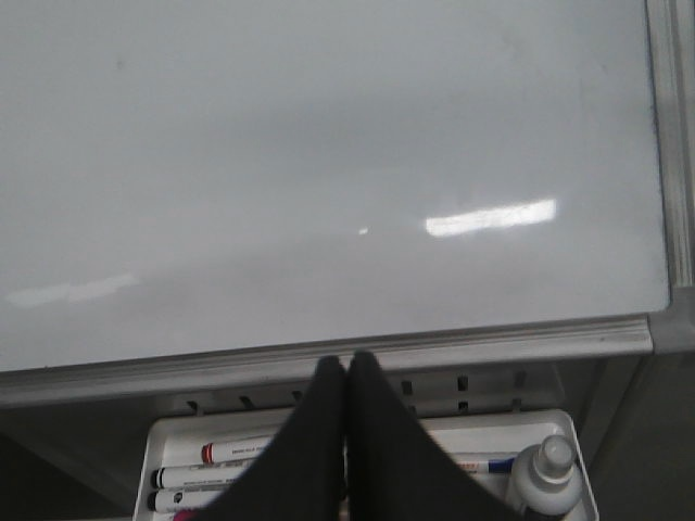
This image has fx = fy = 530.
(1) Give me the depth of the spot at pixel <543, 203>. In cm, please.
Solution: Approx. 24.6 cm.
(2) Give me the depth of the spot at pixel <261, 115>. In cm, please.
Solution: Approx. 25.6 cm.
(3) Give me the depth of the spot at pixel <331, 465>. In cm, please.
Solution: Approx. 7.3 cm.
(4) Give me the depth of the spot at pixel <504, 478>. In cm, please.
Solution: Approx. 37.6 cm.
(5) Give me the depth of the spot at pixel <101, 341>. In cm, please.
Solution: Approx. 27.8 cm.
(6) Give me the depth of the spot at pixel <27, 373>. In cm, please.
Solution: Approx. 28.4 cm.
